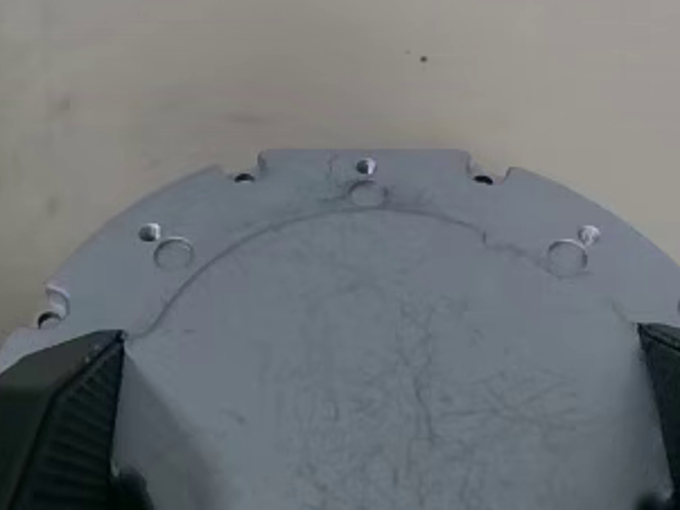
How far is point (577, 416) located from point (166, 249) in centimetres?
5.1

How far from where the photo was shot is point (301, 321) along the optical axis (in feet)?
0.322

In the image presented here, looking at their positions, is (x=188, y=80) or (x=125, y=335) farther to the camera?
(x=188, y=80)

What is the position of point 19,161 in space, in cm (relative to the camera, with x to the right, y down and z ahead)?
(-5.8, -1.7, 15.9)

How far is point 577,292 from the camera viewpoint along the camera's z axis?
103 millimetres

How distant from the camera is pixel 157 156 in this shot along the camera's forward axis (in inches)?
6.40

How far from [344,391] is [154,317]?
0.024 m

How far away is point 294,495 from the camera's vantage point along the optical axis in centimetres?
8.7

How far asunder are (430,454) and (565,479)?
0.013 metres

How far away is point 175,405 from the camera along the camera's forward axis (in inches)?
3.62

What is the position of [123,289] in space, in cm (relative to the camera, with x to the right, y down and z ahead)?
(-2.6, 0.4, 10.5)

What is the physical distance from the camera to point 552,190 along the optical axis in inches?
4.59

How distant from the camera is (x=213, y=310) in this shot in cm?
9.9

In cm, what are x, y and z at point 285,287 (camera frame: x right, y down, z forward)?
(-0.6, 0.4, 10.0)

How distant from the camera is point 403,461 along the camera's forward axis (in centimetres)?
9.0

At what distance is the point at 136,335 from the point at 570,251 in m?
0.053

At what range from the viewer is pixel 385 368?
0.095m

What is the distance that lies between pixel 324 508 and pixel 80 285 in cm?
4.0
